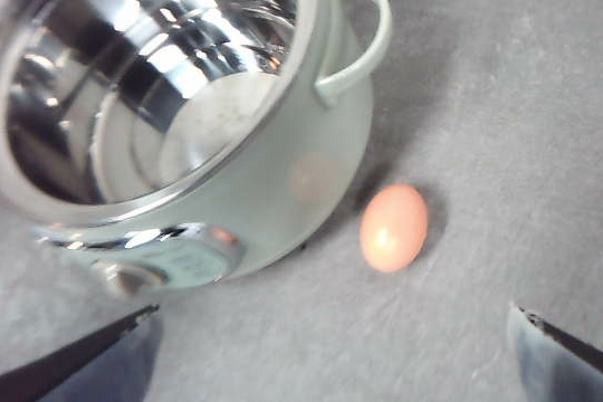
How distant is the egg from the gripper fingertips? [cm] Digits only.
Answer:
18.5
